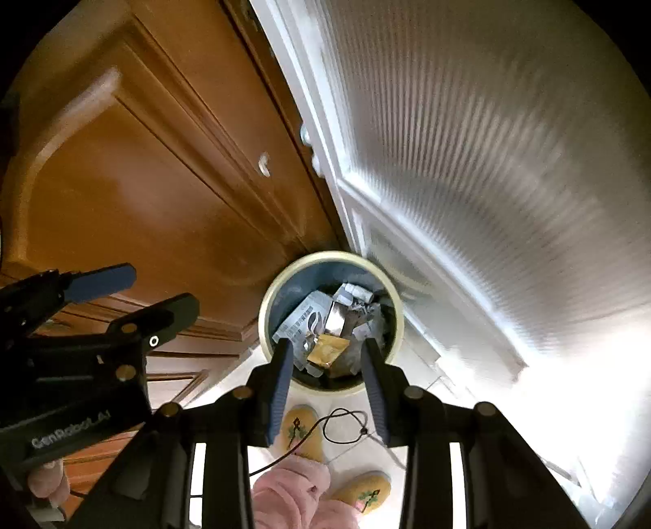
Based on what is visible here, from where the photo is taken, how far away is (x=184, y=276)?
0.263 meters

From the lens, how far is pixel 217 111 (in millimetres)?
146

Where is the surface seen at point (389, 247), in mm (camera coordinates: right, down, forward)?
(70, -36, 273)

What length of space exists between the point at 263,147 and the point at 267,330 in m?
0.281

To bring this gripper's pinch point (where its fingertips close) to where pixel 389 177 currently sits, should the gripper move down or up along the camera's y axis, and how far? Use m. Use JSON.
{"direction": "up", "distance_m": 0.108}

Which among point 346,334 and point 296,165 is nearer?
point 296,165

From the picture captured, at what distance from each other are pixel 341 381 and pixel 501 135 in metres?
0.407

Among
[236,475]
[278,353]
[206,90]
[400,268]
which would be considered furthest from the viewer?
[400,268]

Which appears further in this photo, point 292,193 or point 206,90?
point 292,193

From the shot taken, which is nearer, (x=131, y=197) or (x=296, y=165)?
(x=131, y=197)

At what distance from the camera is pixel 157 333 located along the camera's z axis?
8.4 centimetres

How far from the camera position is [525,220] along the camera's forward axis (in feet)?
0.267

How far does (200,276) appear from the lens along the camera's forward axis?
285 millimetres

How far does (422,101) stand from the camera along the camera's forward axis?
8.2 centimetres

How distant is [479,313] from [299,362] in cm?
32.6

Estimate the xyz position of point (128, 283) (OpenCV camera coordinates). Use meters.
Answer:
(-0.129, 0.002, 0.126)

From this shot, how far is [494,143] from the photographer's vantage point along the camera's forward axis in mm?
68

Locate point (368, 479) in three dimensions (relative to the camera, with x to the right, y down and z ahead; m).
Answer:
(0.098, 0.473, 0.449)

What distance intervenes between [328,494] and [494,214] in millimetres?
658

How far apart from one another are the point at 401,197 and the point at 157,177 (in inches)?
7.51

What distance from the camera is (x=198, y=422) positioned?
2.48 inches

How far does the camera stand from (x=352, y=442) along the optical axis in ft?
1.635

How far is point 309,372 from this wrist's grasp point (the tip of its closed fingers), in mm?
317

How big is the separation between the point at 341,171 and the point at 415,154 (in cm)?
8.9

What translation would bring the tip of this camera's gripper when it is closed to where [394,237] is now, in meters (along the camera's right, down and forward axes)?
(0.057, -0.073, 0.079)

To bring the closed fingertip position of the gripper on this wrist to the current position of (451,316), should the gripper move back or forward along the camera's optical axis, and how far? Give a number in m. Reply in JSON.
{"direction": "forward", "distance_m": 0.111}

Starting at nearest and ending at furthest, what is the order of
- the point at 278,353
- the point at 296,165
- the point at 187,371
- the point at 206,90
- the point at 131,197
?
1. the point at 278,353
2. the point at 206,90
3. the point at 131,197
4. the point at 296,165
5. the point at 187,371
